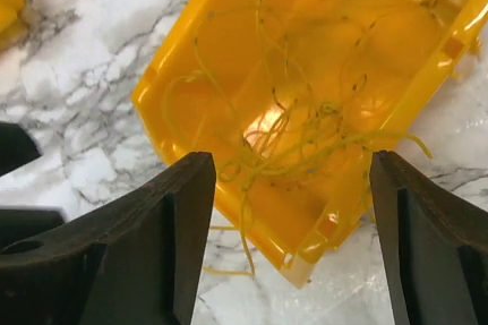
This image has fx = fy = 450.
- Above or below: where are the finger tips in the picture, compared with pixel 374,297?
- Above
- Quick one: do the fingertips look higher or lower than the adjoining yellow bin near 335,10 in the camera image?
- Lower
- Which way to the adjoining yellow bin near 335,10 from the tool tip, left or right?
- Right
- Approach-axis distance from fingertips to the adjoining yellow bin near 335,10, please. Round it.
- 13 cm
